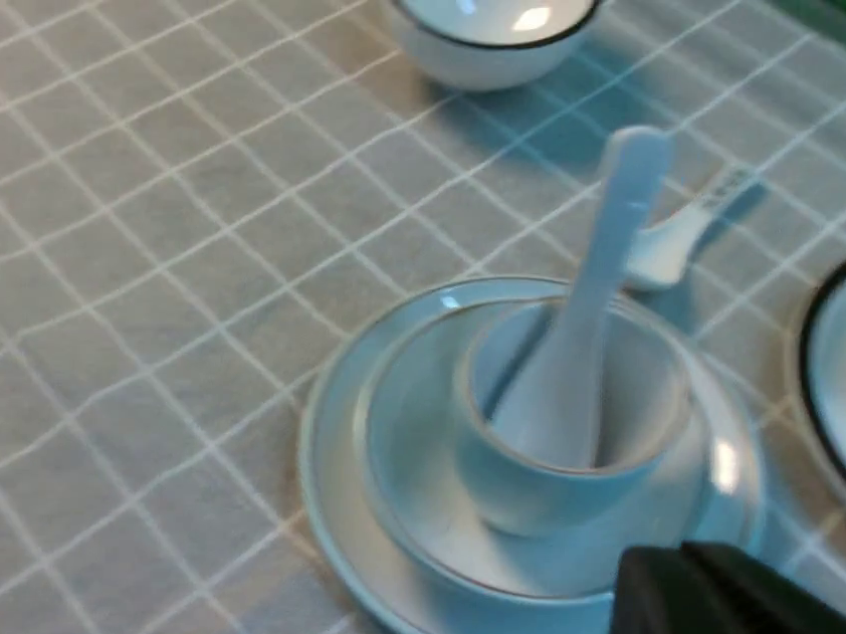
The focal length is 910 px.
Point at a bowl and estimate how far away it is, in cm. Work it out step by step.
Position in the image: (476, 46)
Opposite edges: (400, 45), (579, 45)
Apparent size = 579 - 400 = 179 px
True size ≈ 9.0 cm
Depth = focal length × true size / apparent size = 910 × 9.0 / 179 = 45.8 cm
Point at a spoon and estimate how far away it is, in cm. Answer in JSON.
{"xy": [544, 420], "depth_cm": 32.2}
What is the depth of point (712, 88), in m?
0.515
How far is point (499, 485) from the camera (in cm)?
30.0
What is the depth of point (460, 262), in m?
0.439
